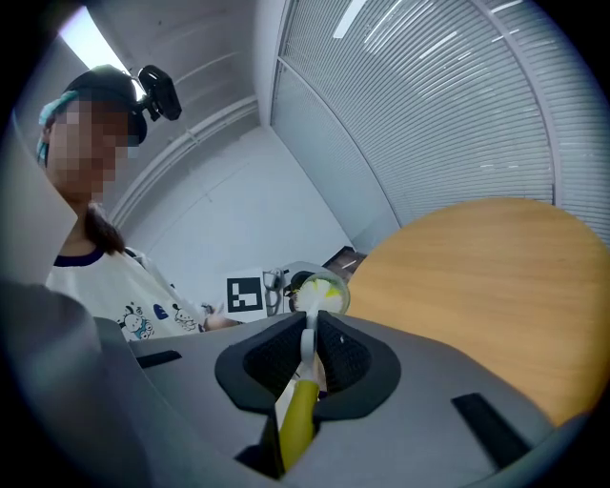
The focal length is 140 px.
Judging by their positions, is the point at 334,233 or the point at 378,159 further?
the point at 334,233

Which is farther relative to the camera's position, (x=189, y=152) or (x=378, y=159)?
(x=189, y=152)

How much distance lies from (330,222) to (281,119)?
4.877 feet

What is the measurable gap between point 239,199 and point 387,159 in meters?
1.806

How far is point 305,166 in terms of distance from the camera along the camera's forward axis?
5.768ft

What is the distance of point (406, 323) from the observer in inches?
12.45

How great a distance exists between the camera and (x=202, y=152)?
162.6 cm

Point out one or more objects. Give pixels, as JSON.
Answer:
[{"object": "cup", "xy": [344, 291]}]

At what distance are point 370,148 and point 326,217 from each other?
50.27 inches

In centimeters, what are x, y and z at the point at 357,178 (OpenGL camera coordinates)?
(39.5, 52.4, -115.6)

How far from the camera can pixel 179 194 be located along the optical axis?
5.392 feet

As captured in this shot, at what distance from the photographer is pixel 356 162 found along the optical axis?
1.036 meters

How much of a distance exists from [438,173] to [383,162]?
36.7 cm

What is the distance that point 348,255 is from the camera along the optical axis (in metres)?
2.277

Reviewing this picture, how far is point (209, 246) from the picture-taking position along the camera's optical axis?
1.828 m

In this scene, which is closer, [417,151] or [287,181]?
[417,151]

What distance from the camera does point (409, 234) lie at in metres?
0.623

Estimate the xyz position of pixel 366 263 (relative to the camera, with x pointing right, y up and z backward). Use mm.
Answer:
(262, -115, -663)
